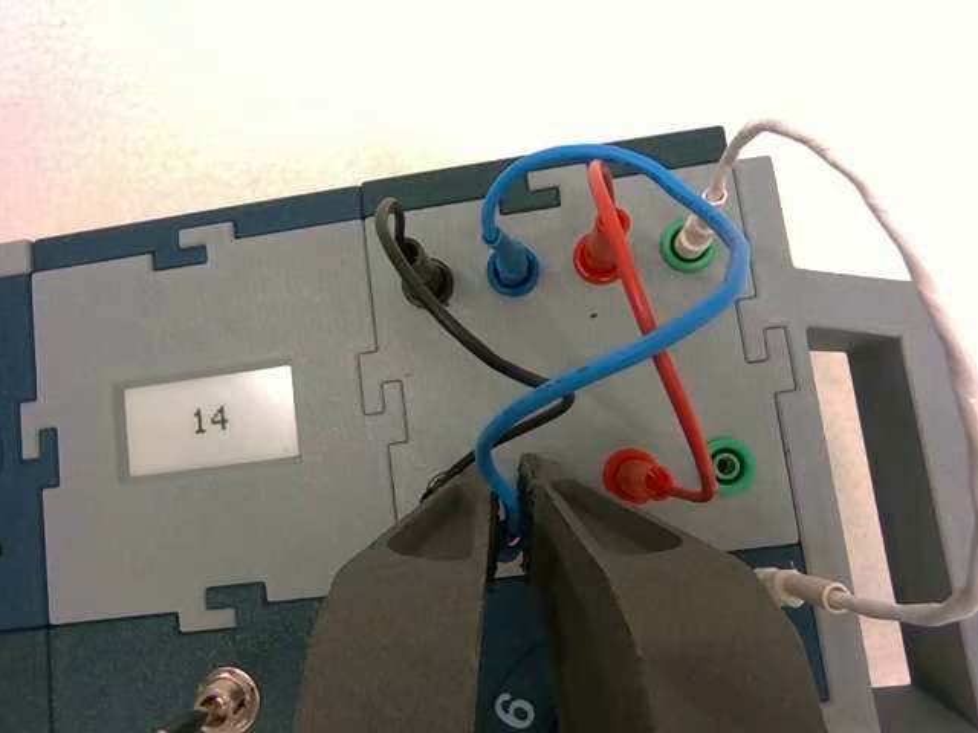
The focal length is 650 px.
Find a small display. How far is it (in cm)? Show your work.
Location: (211, 420)
Edges: (125, 431), (293, 410)
Apparent size = sqrt((293 - 125)^2 + (431 - 410)^2) = 169 px
Physical size: about 4.9 cm
Depth = focal length * physical size / apparent size = 650 * 4.9 / 169 = 18.8 cm
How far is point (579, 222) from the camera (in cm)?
17.4
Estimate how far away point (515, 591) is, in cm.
16.6
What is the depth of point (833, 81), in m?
0.229
